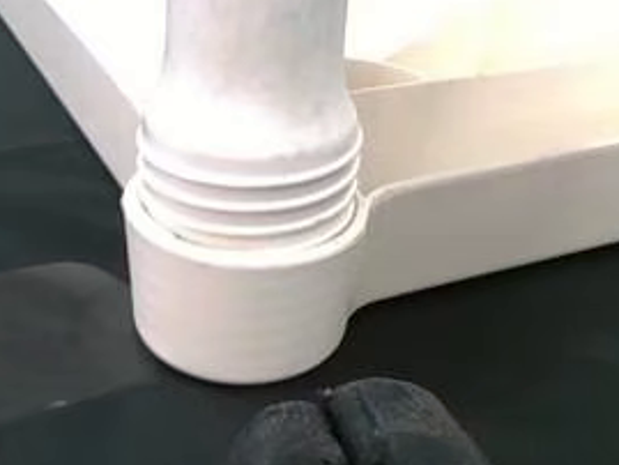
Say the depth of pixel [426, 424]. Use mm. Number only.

81

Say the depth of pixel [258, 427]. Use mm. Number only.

84

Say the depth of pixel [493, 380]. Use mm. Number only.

234

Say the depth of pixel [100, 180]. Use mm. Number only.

296

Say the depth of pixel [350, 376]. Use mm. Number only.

226

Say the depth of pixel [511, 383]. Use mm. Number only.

234

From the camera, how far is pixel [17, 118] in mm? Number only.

326

